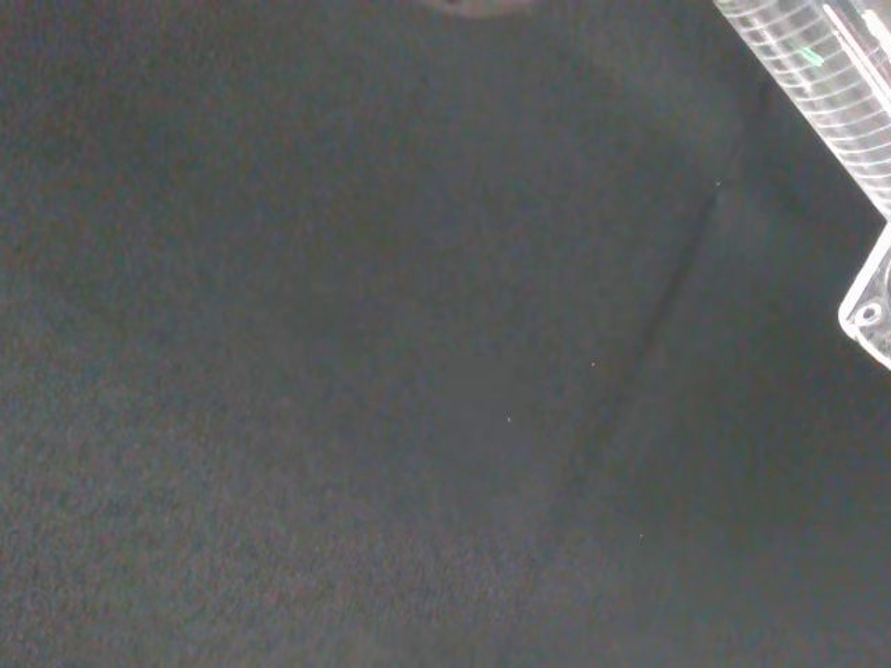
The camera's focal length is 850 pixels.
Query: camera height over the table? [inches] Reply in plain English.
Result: The camera is 10.5 inches above the table.
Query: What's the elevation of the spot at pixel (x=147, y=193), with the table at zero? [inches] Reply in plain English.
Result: Measured up from the table, the spot at pixel (x=147, y=193) is at 0.0 inches.
